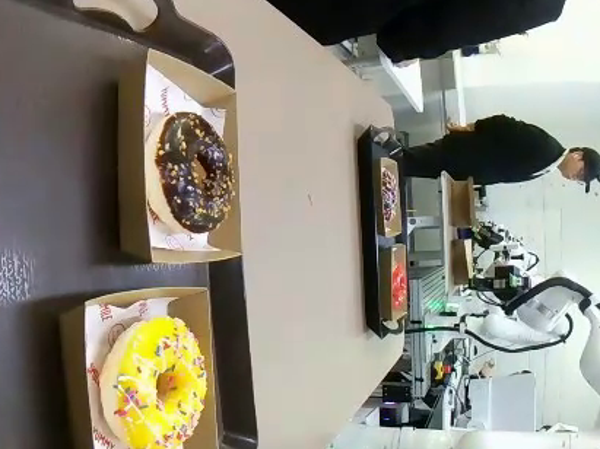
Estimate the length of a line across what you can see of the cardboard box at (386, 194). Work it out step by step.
Actual span ≈ 14.9 cm
Endpoints: (384, 157), (390, 236)
Apparent span = √((390 - 384)² + (236 - 157)²) = 79 px
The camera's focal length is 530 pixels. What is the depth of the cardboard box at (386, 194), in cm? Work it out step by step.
Distance from the camera = focal length × actual span / apparent span = 530 × 14.9 / 79 = 100.0 cm
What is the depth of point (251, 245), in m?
0.543
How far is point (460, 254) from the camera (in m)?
2.854
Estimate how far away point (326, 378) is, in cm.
76.0
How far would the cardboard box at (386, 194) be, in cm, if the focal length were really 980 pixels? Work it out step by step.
Distance from the camera = focal length × actual span / apparent span = 980 × 14.9 / 79 = 184.8 cm
